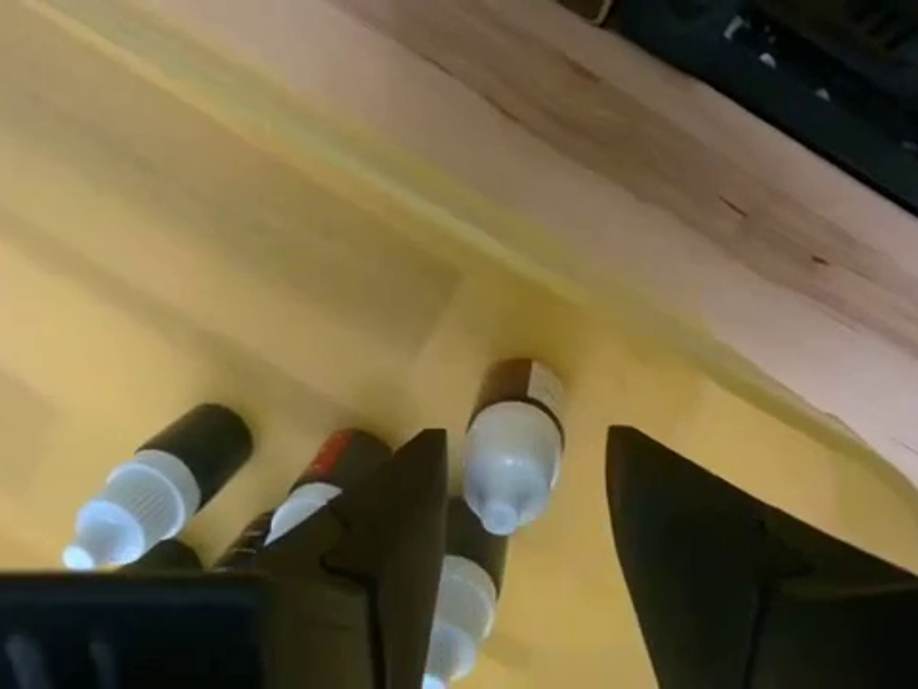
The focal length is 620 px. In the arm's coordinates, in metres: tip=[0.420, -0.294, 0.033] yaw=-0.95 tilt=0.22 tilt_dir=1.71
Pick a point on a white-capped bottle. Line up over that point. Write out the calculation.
White-capped bottle: pixel (515, 433)
Spot straight below the gripper: (532, 458)
Offset right in the picture ≈ -0.003 m
Offset up in the picture ≈ 0.003 m
Picture right, in the arm's axes = (cos(yaw), sin(yaw)) = (cos(-0.95), sin(-0.95)) = (0.582, -0.813)
Picture up, in the arm's axes = (-sin(yaw), cos(yaw)) = (0.813, 0.582)
Move = offset right × picture right + offset up × picture up = -0.003 × (0.582, -0.813) + 0.003 × (0.813, 0.582) = (0.001, 0.004) m
Goal = tip + move = (0.420, -0.294) + (0.001, 0.004) = (0.421, -0.290) m
Distance to move = √(0.001² + 0.004²) = 0.004 m
Lined up to begin with (within 0.02 m)? 0.004 < 0.02, so yes
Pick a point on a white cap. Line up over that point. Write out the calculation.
White cap: pixel (146, 506)
Spot straight below the gripper: (532, 458)
Offset right in the picture ≈ -0.073 m
Offset up in the picture ≈ -0.013 m
Picture right, in the arm's axes = (cos(yaw), sin(yaw)) = (cos(-0.95), sin(-0.95)) = (0.582, -0.813)
Picture up, in the arm's axes = (-sin(yaw), cos(yaw)) = (0.813, 0.582)
Move = offset right × picture right + offset up × picture up = -0.073 × (0.582, -0.813) + (-0.013) × (0.813, 0.582) = (-0.053, 0.052) m
Goal = tip + move = (0.420, -0.294) + (-0.053, 0.052) = (0.367, -0.242) m
Distance to move = √((-0.053)² + 0.052²) = 0.074 m
Lined up to begin with (within 0.02 m)? 0.074 ≥ 0.02, so no
